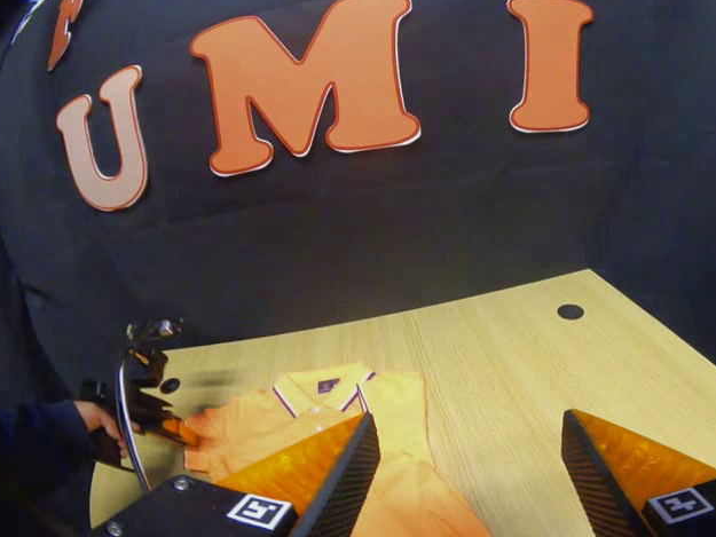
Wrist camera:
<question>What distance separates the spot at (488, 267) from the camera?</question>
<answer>71.4 cm</answer>
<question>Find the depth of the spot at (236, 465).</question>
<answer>45.3 cm</answer>
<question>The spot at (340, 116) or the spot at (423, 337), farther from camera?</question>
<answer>the spot at (423, 337)</answer>
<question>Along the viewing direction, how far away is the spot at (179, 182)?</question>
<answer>61.1 cm</answer>
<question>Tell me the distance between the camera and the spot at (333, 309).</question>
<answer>76.6 cm</answer>
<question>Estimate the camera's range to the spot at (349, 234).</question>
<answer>66.7 cm</answer>
